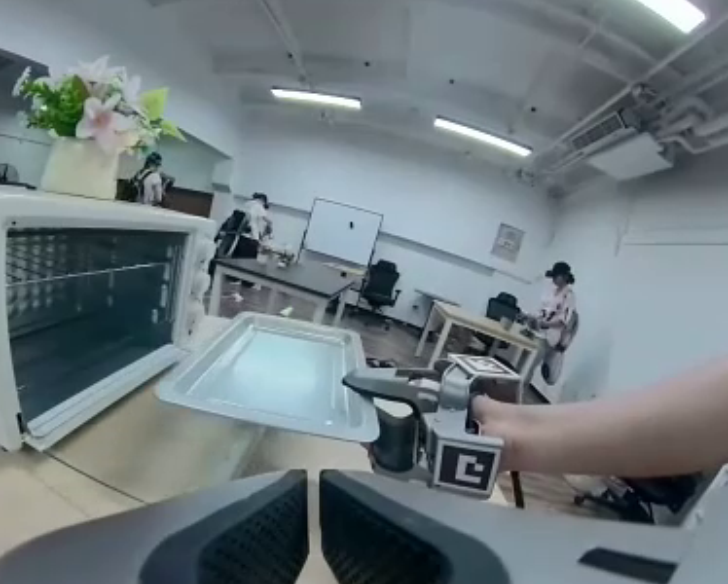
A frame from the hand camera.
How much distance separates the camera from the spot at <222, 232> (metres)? 4.34 m.
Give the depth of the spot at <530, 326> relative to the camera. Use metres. Roughly 3.04 m.
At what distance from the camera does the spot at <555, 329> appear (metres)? The spot at <555, 329> sits about 2.94 m away.
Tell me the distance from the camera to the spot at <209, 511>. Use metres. About 0.06 m.
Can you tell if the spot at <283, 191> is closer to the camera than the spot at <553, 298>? No.
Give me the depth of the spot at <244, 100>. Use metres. About 4.50 m.
